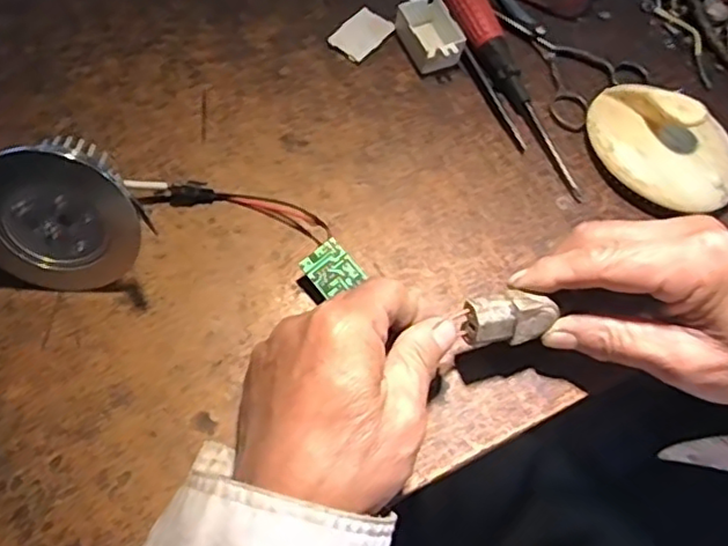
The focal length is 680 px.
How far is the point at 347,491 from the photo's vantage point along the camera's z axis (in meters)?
0.251

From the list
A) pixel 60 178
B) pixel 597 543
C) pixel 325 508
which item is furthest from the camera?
pixel 597 543

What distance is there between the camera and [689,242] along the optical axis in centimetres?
30.5

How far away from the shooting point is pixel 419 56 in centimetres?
42.4

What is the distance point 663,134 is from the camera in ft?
1.331

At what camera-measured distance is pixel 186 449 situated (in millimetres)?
320

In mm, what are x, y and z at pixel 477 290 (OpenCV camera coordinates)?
(61, 10, 376)

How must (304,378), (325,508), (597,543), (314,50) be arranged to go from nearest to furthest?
(325,508), (304,378), (314,50), (597,543)

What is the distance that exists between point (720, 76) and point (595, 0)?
0.095 meters

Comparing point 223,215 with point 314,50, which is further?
point 314,50

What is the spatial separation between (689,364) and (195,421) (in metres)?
0.230

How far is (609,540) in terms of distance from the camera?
0.590 metres

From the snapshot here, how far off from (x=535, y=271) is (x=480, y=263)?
5.1cm

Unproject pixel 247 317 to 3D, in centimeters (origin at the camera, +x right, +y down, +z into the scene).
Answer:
(-6.2, 2.3, 35.2)

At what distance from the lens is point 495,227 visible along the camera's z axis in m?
0.392

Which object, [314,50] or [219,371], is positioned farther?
[314,50]

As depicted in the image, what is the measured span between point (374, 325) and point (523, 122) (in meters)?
0.204

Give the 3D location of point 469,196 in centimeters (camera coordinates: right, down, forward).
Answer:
(6.0, -4.5, 39.8)

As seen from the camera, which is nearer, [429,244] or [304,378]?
[304,378]

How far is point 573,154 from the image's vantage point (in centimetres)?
42.0

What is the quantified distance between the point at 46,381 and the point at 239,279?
109 millimetres

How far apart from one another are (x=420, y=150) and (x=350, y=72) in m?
0.071

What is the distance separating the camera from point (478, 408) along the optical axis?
0.347 metres
